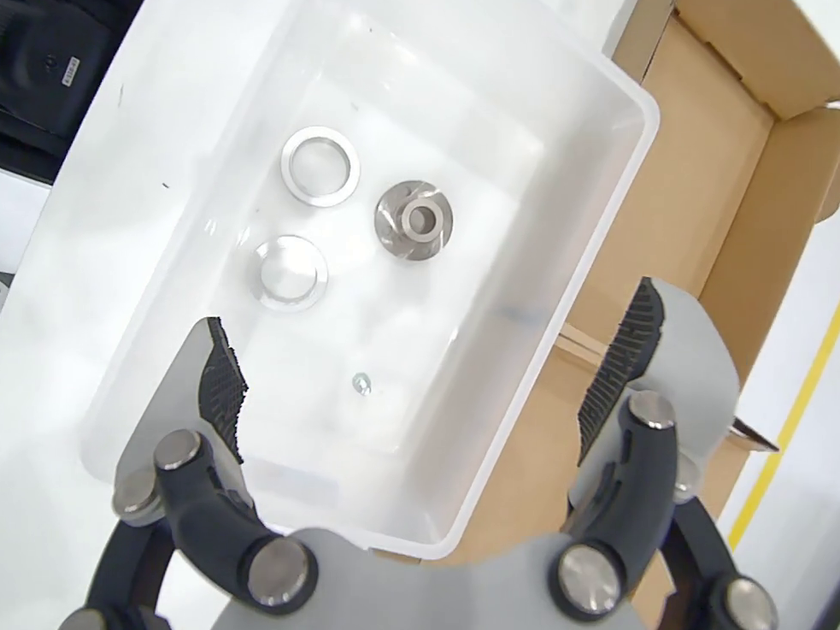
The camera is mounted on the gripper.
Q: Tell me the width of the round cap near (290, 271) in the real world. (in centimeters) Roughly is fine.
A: 4cm
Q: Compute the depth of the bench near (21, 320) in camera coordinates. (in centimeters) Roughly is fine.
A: 23cm
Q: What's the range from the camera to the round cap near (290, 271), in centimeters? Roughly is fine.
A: 27cm
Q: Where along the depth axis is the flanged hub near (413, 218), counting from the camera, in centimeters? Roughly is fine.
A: 28cm
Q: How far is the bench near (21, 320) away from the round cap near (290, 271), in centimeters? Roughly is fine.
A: 15cm
